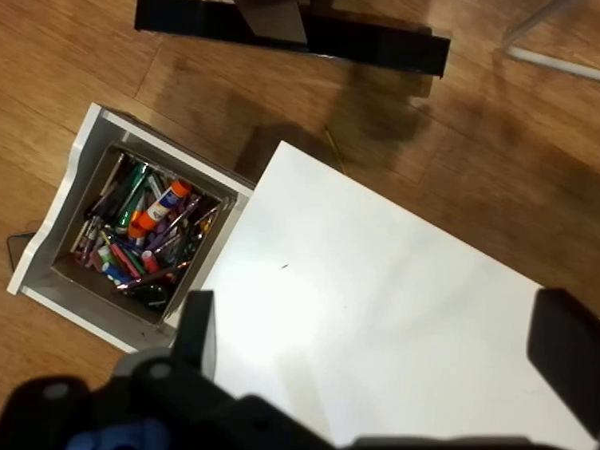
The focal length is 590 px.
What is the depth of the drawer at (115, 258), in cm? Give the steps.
Real size ≈ 32.3 cm
Edge pixels: (81, 327), (174, 144)
Size in pixels = √((174 - 81)² + (327 - 144)²) = 205 px
Depth = focal length × real size / size in pixels = 590 × 32.3 / 205 = 93.0 cm
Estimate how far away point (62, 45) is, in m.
1.361
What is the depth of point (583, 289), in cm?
125.9
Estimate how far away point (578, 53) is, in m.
1.202
